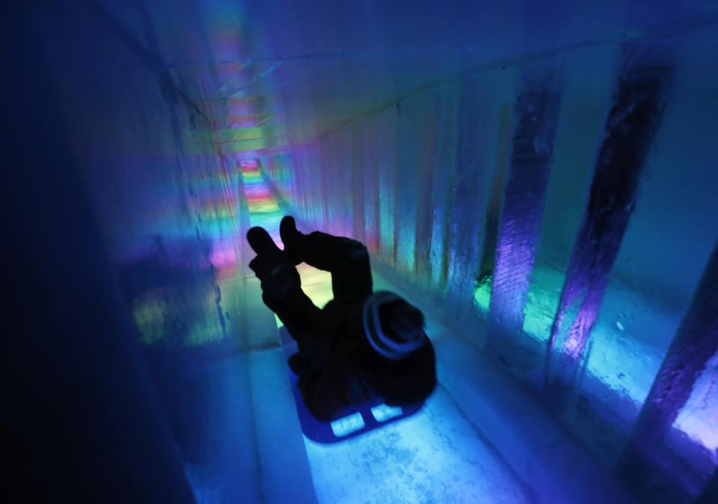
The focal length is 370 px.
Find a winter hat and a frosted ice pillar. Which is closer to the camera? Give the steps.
Winter hat: pixel (394, 326), depth ≈ 121.7 cm
Frosted ice pillar: pixel (606, 210), depth ≈ 160.0 cm
Depths: 121.7 < 160.0
Closer: winter hat
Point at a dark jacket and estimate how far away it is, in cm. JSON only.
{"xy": [358, 368], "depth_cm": 135.4}
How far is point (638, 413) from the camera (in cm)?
155.1
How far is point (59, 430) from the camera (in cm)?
64.4
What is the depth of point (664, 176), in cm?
139.7
